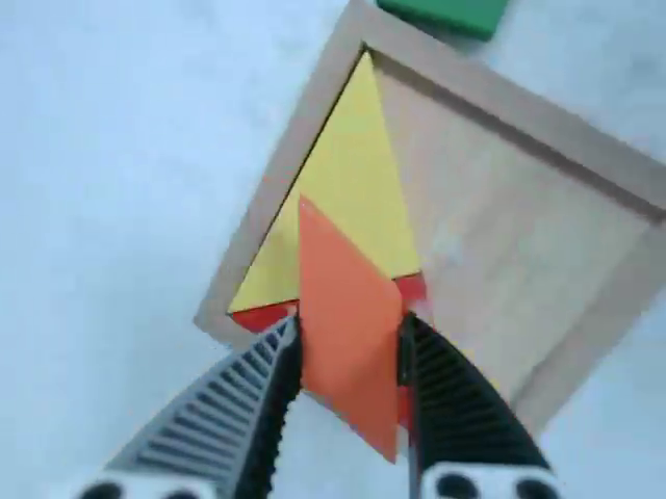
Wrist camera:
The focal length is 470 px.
How long would a straight line from the tray at pixel (520,239) to point (283,183) be? Roughly is fine. Answer: That's roughly 0.07 m.
Point (238,309) is how far from the yellow triangle at pixel (354,167)? Roughly is fine. Answer: Close to 0.06 m.
For the tray at pixel (520,239) and point (100,452), which is farther from the camera? Answer: Point (100,452) is farther.
how far is it point (100,452) to point (471,33)
Roughly is fine. Answer: Approximately 0.21 m.
